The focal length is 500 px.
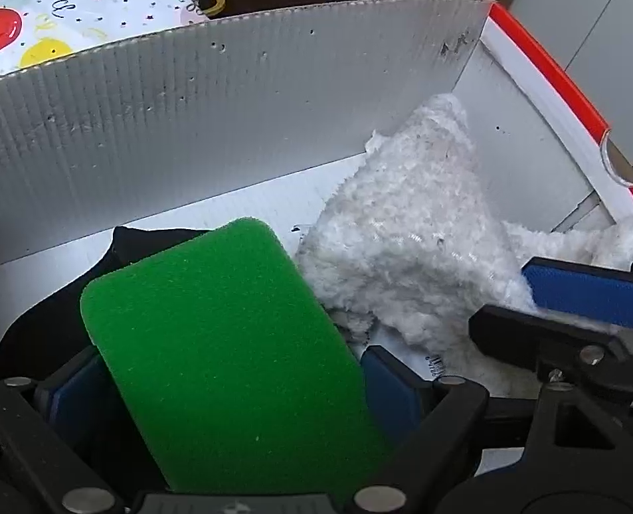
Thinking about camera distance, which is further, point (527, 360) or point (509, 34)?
point (509, 34)

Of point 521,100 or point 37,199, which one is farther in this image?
point 521,100

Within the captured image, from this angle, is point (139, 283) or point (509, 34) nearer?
point (139, 283)

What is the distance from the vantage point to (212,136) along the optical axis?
0.671ft

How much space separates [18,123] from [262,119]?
0.342 feet

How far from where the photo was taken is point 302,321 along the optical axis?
148 millimetres

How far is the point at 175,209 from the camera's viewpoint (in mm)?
237

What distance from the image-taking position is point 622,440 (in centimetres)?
7.5

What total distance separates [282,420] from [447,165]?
0.373 ft

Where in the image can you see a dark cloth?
[81,285]

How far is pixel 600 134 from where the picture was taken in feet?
0.616

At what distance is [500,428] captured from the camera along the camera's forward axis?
0.096m

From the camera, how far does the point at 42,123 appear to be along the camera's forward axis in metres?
0.151

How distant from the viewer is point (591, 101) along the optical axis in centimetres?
144.6

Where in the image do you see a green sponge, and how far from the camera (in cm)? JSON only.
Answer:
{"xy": [234, 364], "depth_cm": 13.6}

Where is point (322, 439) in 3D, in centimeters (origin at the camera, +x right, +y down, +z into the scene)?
(0.3, 5.1, 13.3)

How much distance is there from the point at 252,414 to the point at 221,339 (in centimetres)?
2.3

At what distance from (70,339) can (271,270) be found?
0.323 ft

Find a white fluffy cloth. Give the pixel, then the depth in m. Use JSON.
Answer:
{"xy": [426, 225], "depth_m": 0.168}

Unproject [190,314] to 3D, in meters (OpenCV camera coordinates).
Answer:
(-0.036, 0.017, 0.139)
